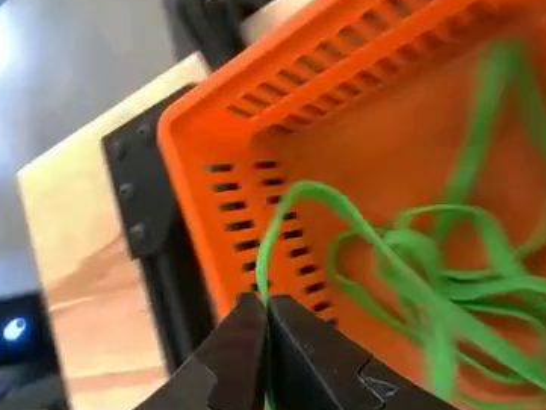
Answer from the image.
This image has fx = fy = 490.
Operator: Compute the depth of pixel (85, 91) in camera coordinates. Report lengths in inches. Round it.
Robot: 58
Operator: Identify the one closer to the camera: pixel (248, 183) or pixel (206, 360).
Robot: pixel (206, 360)
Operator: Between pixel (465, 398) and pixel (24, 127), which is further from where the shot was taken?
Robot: pixel (24, 127)
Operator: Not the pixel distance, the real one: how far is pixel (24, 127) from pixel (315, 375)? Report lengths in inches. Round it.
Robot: 73
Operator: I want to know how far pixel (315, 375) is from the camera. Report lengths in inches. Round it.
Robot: 3
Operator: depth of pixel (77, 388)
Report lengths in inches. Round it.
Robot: 12
